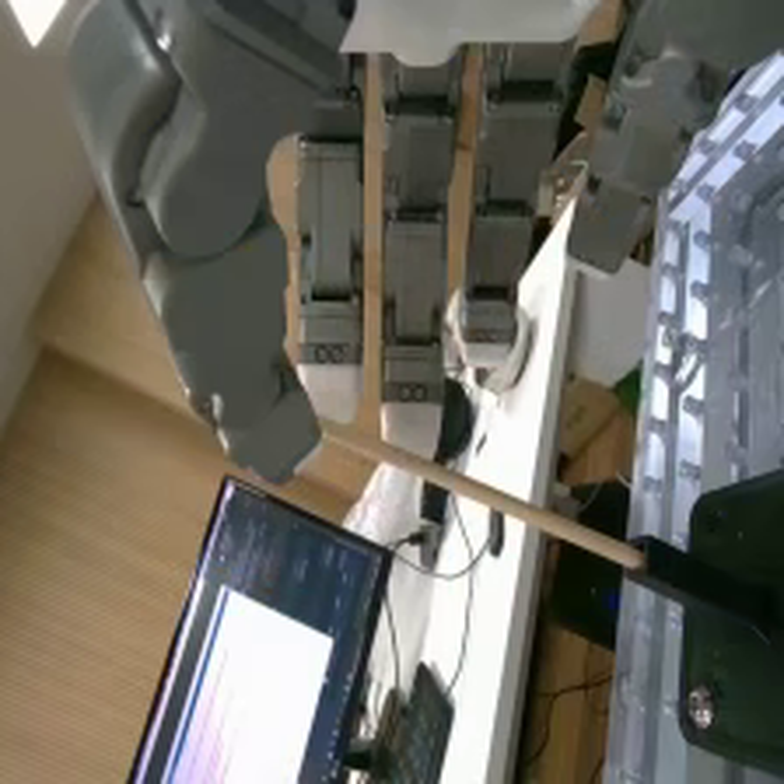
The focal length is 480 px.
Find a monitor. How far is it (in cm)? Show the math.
Position in the image: (264, 680)
Opposite edges: (179, 630), (360, 687)
Span in pixels = sqrt((360 - 179)^2 + (687 - 630)^2) = 190 px
Actual span: about 31.7 cm
Distance from the camera = focal length * actual span / span in pixels = 480 * 31.7 / 190 = 80.1 cm
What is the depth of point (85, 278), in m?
2.42
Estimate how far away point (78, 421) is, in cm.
245.6
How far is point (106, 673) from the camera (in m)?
2.23
